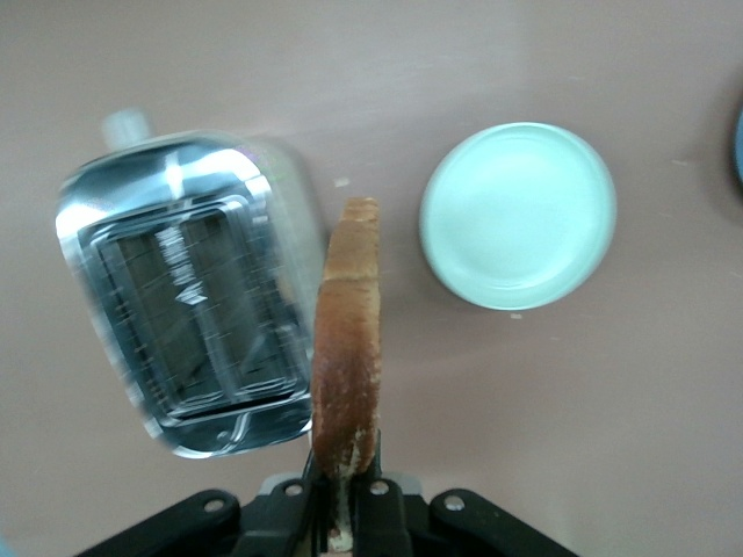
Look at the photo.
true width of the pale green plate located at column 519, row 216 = 20.9 cm
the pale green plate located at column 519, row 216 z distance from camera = 49.3 cm
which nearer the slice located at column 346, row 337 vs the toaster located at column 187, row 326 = The slice
